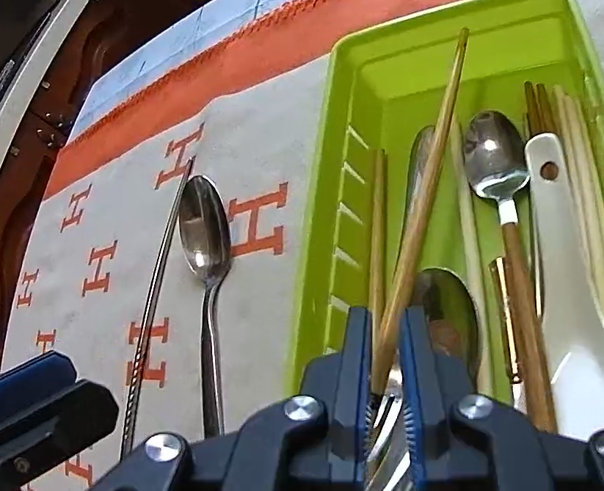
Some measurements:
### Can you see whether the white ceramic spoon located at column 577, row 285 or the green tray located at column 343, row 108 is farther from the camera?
the green tray

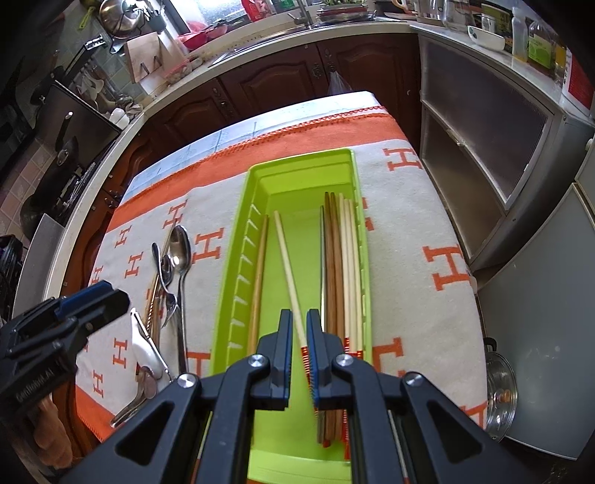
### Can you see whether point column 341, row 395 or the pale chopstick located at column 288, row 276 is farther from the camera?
the pale chopstick located at column 288, row 276

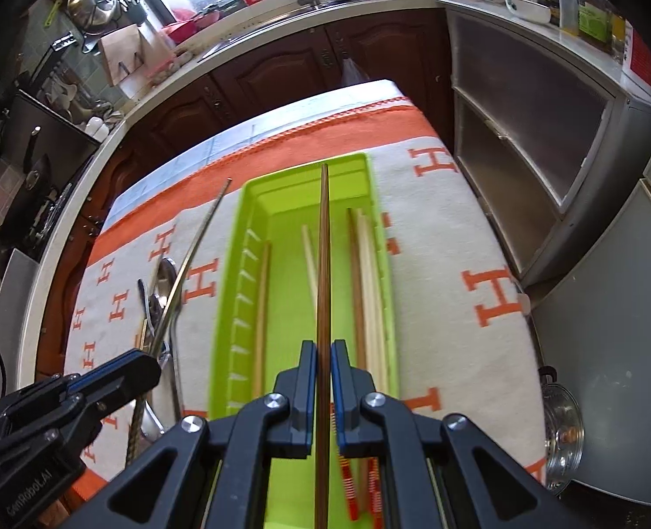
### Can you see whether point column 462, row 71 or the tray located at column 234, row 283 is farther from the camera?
point column 462, row 71

